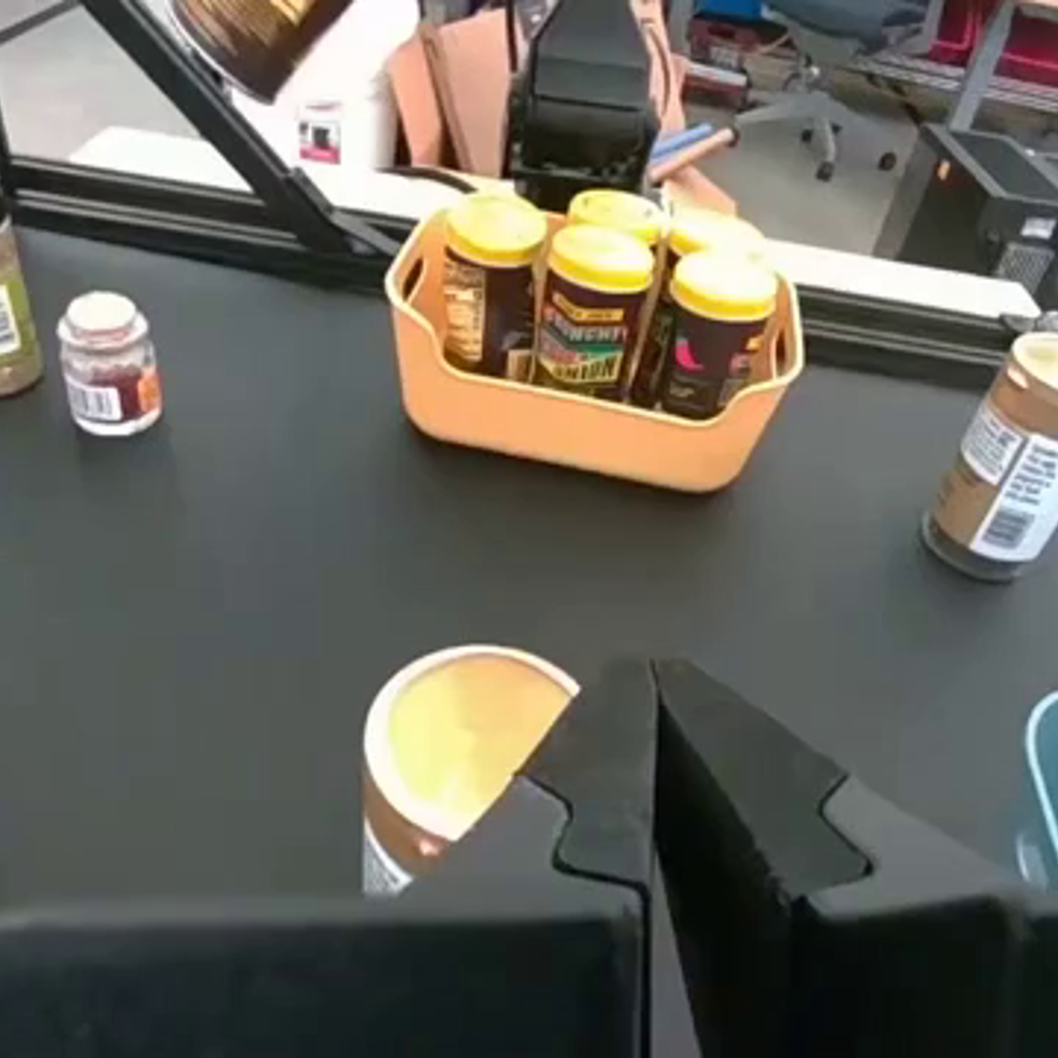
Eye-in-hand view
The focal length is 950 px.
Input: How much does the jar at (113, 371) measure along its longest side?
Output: Roughly 6.6cm
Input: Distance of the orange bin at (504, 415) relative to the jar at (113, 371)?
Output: Roughly 18.3cm
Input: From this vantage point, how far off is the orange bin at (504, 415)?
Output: Roughly 46.7cm
